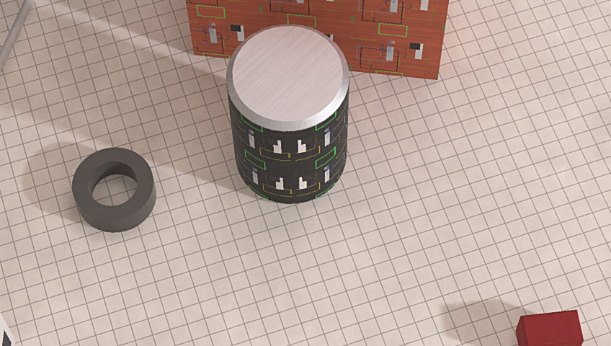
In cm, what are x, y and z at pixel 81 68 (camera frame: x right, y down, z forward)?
(-15.4, -7.2, 98.3)

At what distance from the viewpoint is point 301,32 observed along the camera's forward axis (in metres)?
0.865

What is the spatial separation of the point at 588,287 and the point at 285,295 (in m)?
0.192

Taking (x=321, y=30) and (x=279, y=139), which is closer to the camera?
(x=279, y=139)

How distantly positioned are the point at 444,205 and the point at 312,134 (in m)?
0.129

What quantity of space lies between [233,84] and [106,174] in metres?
0.139

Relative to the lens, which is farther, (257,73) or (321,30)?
(321,30)

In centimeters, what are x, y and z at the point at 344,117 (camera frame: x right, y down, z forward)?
(2.4, -3.4, 87.1)

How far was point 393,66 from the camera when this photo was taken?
967 mm

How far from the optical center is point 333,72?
0.852m

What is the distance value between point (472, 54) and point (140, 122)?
0.762 ft

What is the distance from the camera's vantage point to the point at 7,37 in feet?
3.239

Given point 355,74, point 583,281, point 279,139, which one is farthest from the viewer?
point 355,74

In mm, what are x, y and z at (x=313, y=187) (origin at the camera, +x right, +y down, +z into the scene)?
(5, 9, 915)

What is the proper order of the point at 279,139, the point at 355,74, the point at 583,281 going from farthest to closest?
the point at 355,74 > the point at 583,281 > the point at 279,139

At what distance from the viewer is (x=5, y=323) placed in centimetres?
86.5

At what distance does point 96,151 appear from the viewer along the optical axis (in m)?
0.933

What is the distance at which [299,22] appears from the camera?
0.932 m

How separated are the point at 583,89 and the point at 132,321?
342 mm

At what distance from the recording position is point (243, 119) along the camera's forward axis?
85.0 centimetres

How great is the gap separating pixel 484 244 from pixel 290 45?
0.608 ft

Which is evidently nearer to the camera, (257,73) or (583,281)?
(257,73)

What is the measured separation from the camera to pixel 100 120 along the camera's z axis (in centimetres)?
96.5
